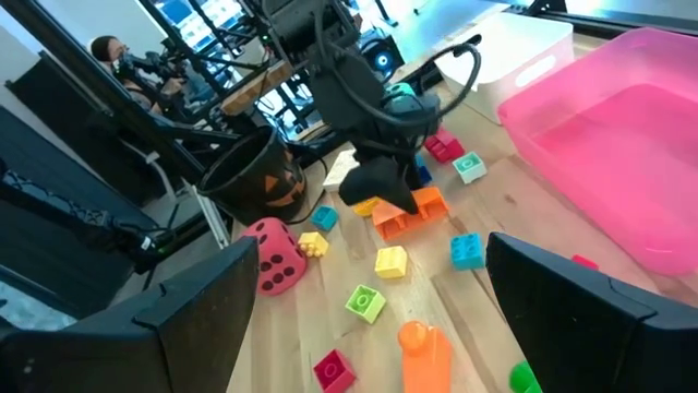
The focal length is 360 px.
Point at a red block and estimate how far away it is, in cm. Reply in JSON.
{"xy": [281, 258], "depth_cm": 49.1}
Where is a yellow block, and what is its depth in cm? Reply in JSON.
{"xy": [390, 261], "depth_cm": 42.4}
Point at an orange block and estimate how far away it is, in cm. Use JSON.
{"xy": [394, 223], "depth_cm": 47.4}
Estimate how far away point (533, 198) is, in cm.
40.3
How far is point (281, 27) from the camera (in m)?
0.36
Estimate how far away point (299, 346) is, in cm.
43.3
